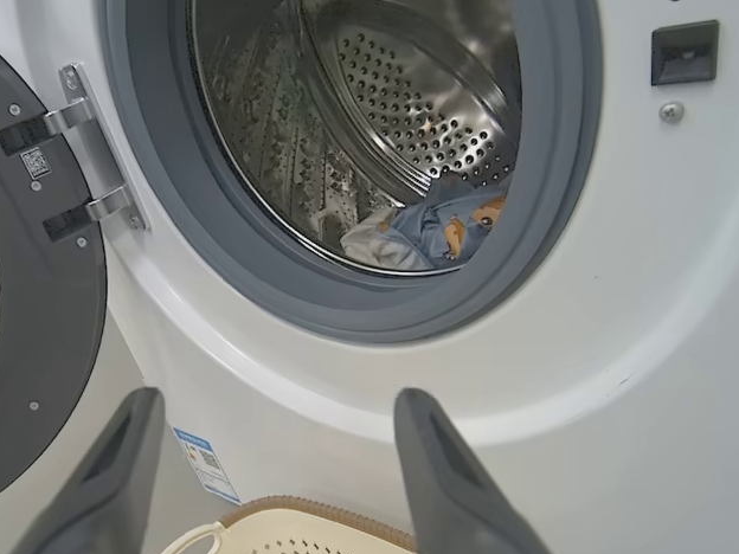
In the comparison between the spot at (546, 354) and the spot at (377, 456), the closer to the camera is the spot at (546, 354).
Along the camera's viewing axis, the spot at (605, 91) is 24.7 cm out.
The camera sees the spot at (278, 76) at a depth of 59.4 cm.
The straight-line distance between the spot at (248, 263) and the spot at (278, 76) is 26.7 cm.
Measured in 3D, the distance from the spot at (377, 456) to the spot at (605, 91) is 27.8 cm.
Of the spot at (618, 517) and the spot at (248, 263), the lower depth value goes to the spot at (618, 517).
